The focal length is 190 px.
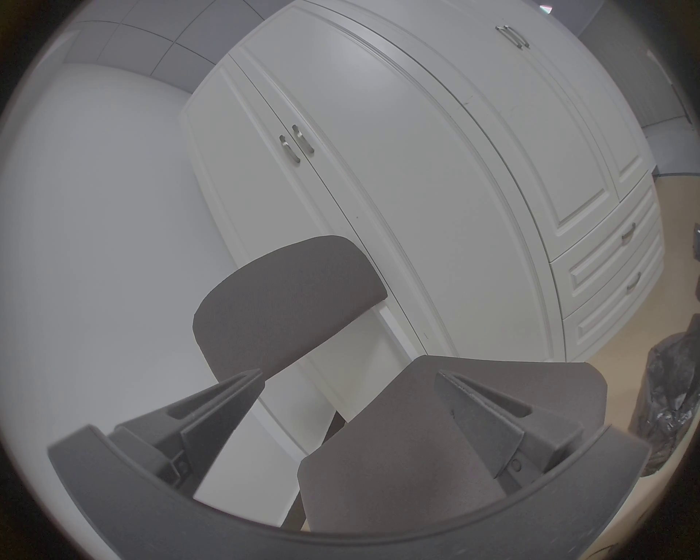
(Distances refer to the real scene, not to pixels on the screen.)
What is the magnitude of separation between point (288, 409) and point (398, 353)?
548 millimetres

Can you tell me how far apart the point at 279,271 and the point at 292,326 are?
4.31 inches

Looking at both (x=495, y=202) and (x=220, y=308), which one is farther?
(x=495, y=202)

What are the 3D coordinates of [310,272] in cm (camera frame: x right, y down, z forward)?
(-7.5, -1.7, 37.3)

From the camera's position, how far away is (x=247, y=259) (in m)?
0.57

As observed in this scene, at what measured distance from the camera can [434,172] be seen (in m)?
0.37

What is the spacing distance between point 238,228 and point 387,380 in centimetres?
67.0

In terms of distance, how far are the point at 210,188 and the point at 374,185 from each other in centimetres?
59.2

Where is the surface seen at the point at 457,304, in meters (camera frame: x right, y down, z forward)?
(0.268, 0.059, 0.424)

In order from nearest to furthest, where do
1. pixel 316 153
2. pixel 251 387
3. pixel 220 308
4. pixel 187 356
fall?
pixel 251 387
pixel 220 308
pixel 316 153
pixel 187 356

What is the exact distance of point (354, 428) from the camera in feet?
0.97

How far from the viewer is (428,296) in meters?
0.44

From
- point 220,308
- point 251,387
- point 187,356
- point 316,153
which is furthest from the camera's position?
point 187,356

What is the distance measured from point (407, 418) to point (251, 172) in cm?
71.8

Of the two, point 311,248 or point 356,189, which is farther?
point 356,189

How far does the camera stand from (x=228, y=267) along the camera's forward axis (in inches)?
31.14

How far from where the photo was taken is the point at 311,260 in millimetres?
383

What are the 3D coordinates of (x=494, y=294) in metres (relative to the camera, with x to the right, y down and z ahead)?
(0.359, 0.034, 0.392)

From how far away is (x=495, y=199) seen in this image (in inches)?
13.50

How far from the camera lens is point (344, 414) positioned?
61.6cm

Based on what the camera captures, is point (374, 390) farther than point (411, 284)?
Yes

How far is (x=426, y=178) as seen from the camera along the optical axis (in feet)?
1.24

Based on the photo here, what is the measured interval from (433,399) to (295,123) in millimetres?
711
